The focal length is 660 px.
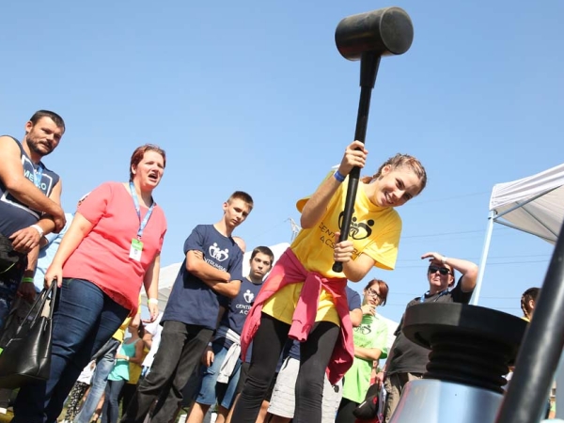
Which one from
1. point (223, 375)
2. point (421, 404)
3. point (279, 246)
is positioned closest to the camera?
point (421, 404)

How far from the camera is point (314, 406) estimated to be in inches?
138

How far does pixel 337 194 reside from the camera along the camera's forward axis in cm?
354

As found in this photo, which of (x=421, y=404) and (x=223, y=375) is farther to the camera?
(x=223, y=375)

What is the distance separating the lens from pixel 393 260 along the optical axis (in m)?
3.59

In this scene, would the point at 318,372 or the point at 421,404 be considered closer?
the point at 421,404

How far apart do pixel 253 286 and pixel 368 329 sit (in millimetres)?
1294

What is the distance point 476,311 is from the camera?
3.38 feet

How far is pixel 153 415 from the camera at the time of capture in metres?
5.62

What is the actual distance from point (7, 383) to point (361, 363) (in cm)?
399

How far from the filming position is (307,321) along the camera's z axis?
337cm

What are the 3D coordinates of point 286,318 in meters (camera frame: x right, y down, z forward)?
(0.02, 0.58, 3.57)

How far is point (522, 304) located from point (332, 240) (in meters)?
2.25

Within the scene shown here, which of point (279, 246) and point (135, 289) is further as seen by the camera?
point (279, 246)

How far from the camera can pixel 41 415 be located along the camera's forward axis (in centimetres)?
377

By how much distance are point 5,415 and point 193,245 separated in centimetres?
289

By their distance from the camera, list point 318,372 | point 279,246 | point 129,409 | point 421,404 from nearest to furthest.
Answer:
point 421,404 < point 318,372 < point 129,409 < point 279,246

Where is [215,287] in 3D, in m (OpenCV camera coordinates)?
(-0.57, 0.65, 5.67)

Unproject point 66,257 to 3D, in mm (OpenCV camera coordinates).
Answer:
(-1272, 269, 3923)

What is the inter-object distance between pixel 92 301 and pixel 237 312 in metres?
2.73

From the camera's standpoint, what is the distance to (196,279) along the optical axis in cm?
568

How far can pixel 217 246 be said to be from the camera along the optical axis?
19.0 feet

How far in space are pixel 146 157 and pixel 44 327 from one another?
141cm
